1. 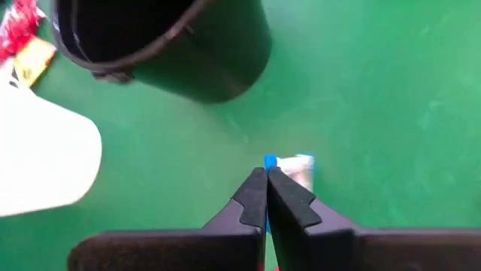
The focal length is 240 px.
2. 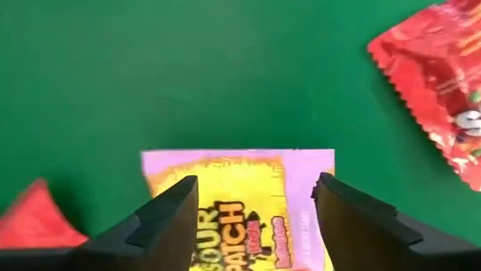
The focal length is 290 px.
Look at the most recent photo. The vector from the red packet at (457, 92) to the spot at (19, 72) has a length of 0.19m.
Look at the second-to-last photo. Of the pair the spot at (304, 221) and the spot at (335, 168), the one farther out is the spot at (335, 168).
